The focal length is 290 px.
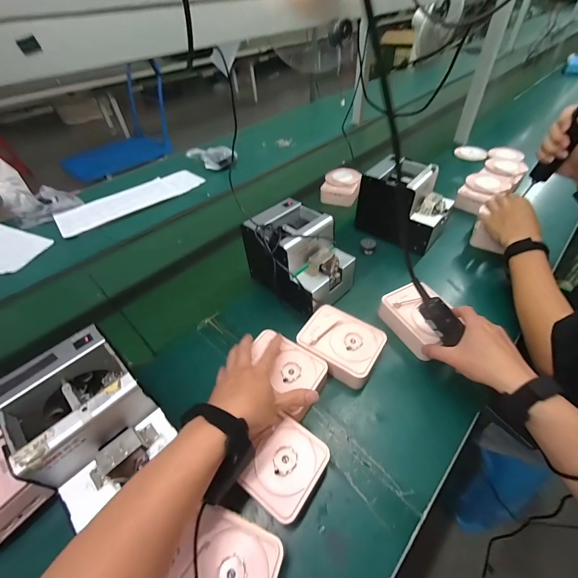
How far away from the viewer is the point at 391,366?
1.601 feet

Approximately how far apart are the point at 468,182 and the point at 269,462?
82.7cm

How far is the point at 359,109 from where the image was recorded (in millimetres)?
1222

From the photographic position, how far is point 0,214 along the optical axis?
3.140ft

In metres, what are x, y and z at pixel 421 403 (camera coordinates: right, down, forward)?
(0.196, 0.169, 0.434)

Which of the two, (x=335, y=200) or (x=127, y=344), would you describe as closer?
(x=127, y=344)

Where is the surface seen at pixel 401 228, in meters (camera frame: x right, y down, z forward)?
(0.252, -0.136, 0.658)

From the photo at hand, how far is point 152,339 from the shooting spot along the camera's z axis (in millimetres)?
563

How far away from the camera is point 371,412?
1.444 feet

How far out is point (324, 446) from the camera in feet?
1.234

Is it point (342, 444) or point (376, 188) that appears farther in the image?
point (376, 188)

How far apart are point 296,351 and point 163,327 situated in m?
0.289

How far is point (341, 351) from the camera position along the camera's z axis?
1.526 ft

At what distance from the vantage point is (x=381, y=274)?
714 millimetres

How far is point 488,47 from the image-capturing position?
2.862 ft

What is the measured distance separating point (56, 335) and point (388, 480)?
654 mm

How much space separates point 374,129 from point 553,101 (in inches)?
51.07

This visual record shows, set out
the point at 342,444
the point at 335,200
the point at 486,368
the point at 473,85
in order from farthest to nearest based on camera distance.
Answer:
1. the point at 473,85
2. the point at 335,200
3. the point at 342,444
4. the point at 486,368

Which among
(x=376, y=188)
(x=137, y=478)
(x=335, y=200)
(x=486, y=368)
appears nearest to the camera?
(x=137, y=478)

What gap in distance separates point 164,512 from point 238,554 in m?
0.137

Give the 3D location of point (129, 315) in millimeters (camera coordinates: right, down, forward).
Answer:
(-331, 55, 609)

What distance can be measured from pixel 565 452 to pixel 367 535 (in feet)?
0.772

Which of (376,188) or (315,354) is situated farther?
(376,188)
